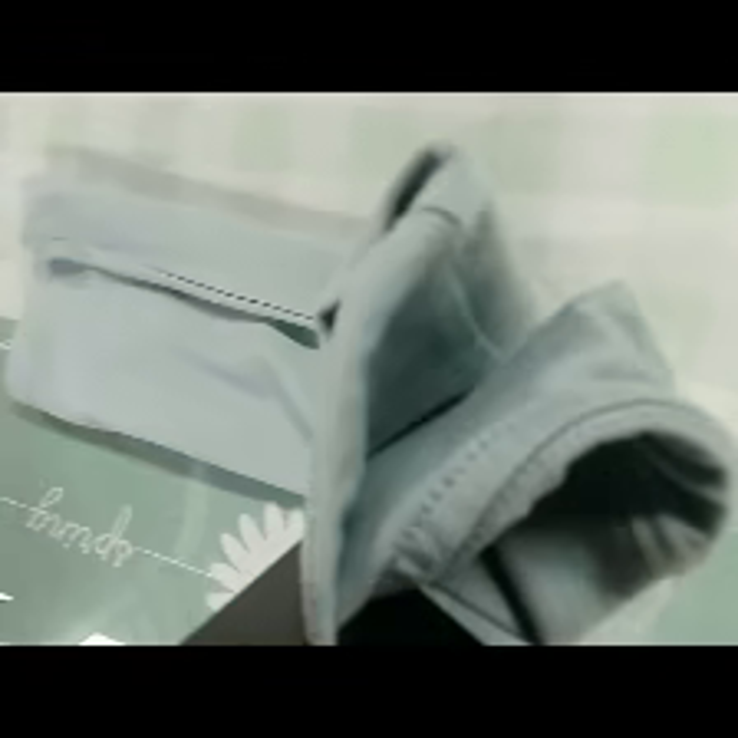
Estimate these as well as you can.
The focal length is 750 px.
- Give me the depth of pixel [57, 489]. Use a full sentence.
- Relative to the camera, pixel [57, 489] sits at a depth of 550 mm.
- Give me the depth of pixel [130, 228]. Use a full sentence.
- Relative to the camera, pixel [130, 228] sits at a depth of 509 mm.
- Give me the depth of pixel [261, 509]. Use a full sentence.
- Relative to the camera, pixel [261, 509] sits at a depth of 472 mm.
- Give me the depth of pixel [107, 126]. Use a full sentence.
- Relative to the camera, pixel [107, 126] sits at a depth of 507 mm.
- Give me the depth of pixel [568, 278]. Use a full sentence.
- Relative to the camera, pixel [568, 278] sits at a depth of 382 mm.
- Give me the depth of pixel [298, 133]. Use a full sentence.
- Relative to the camera, pixel [298, 133] sits at a depth of 444 mm.
